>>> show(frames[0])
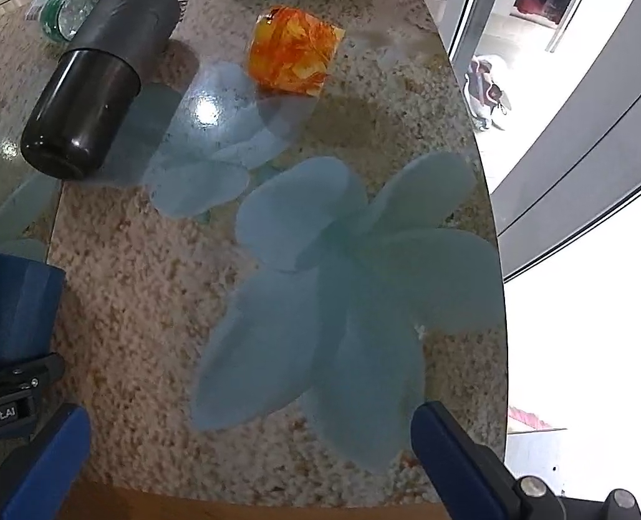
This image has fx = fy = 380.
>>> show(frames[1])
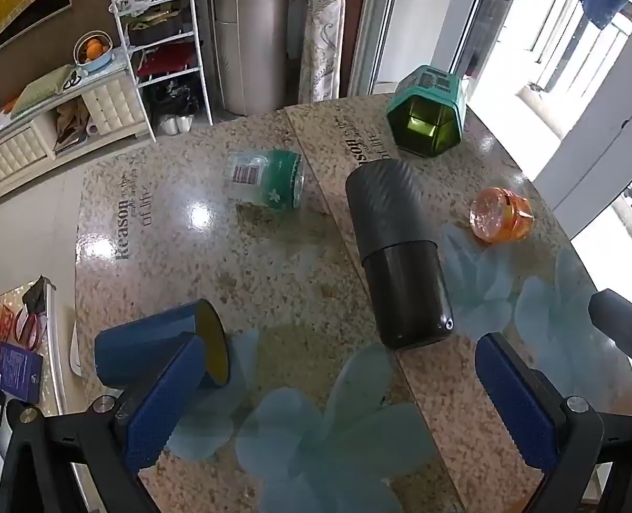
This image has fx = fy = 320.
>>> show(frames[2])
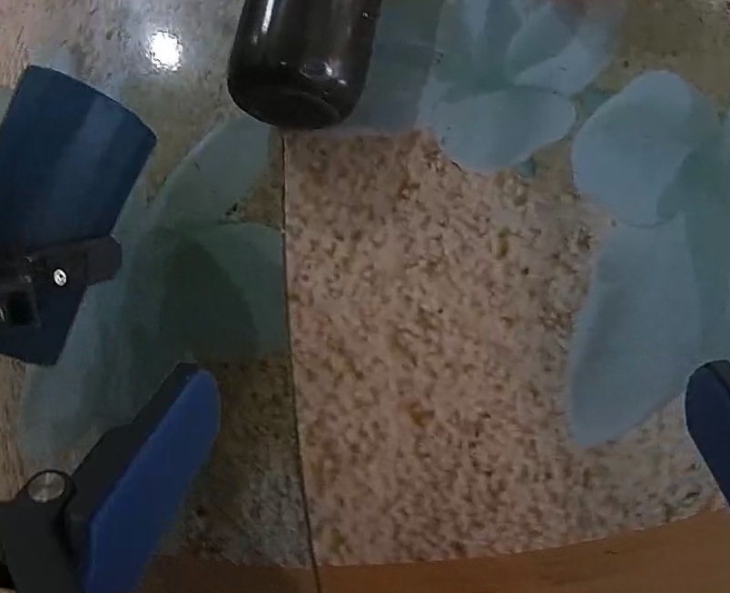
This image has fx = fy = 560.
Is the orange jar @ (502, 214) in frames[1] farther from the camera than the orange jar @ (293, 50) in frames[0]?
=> Yes
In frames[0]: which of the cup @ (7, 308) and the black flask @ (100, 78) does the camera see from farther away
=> black flask
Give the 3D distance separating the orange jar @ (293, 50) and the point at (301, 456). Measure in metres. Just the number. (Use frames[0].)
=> 0.257
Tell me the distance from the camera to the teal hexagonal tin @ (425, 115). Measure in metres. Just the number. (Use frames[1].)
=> 0.356
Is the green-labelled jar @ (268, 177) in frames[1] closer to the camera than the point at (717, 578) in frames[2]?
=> No
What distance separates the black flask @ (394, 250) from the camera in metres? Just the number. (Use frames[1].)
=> 0.272
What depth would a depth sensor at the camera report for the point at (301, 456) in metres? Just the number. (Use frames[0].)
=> 0.201
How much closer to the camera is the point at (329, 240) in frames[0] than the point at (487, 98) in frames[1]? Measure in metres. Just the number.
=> 1.487
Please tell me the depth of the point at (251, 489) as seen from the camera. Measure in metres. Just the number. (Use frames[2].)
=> 0.264
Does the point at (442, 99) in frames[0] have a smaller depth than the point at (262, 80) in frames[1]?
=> Yes
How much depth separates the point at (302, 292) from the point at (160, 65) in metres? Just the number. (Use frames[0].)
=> 0.060
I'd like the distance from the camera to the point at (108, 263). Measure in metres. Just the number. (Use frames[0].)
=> 0.232
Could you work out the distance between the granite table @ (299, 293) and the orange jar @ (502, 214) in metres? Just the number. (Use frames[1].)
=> 0.233
